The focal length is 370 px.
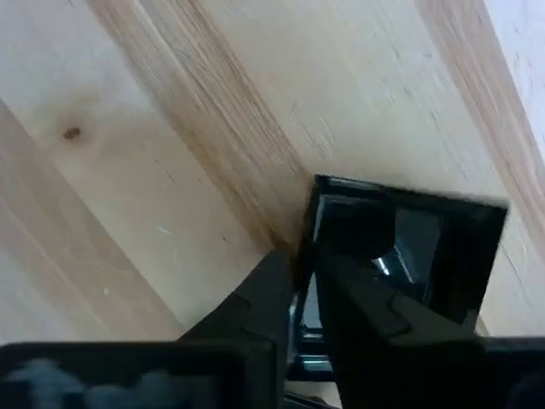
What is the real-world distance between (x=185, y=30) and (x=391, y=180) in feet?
0.246

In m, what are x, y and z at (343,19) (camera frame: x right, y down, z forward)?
(0.020, -0.053, 0.105)

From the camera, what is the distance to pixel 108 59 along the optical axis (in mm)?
97

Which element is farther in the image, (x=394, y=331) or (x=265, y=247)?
(x=265, y=247)

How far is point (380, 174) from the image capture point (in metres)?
0.116

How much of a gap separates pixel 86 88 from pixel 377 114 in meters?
0.083

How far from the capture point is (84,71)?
0.097m

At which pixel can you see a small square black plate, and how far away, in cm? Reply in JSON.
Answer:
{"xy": [413, 267], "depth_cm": 11.8}

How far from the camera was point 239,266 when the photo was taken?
115 mm

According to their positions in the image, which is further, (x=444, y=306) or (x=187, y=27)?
(x=444, y=306)

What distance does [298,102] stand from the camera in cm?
10.7

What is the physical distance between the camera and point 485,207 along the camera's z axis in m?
0.124

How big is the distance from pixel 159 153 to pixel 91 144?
18mm

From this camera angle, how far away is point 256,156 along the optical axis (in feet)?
0.357

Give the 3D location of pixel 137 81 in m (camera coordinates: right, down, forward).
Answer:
(-0.036, -0.033, 0.099)

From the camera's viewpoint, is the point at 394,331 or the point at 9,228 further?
the point at 9,228

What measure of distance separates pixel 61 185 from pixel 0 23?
4.3 centimetres

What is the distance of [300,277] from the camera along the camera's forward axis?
115mm
